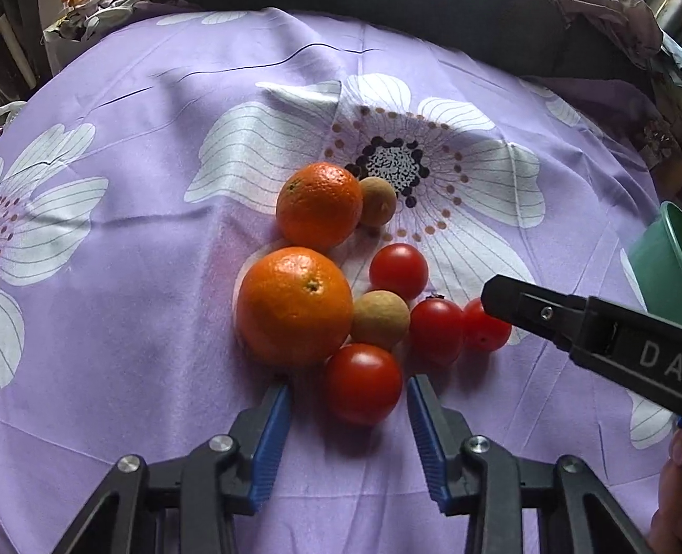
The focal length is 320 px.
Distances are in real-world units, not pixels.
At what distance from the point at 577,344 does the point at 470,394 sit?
0.080 meters

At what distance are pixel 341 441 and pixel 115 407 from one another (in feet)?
0.314

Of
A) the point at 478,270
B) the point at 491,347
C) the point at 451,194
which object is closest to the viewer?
the point at 491,347

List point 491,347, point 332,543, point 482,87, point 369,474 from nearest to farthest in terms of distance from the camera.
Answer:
point 332,543
point 369,474
point 491,347
point 482,87

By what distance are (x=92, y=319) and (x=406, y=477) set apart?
160 mm

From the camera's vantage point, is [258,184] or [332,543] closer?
[332,543]

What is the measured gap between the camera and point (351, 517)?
95 millimetres

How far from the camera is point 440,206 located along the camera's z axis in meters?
0.191

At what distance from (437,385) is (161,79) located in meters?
0.324

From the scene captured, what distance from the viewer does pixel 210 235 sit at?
0.123m

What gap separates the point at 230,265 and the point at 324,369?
5.7 centimetres

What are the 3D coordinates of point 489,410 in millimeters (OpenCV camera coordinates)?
(72, 64, 134)

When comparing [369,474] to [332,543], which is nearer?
[332,543]

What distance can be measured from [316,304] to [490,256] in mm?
122

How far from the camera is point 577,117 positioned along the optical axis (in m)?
0.350

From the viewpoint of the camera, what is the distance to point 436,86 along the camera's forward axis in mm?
267

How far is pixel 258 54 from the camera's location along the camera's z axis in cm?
26.5

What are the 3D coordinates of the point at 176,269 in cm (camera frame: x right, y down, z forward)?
(-6.5, -0.4, 11.7)

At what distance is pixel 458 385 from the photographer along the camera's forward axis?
0.458 ft

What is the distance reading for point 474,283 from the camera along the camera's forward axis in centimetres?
16.9

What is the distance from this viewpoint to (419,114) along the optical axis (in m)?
0.201

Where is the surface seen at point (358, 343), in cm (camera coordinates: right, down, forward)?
(0.7, 2.8, 13.2)

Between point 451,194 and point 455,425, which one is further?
point 451,194
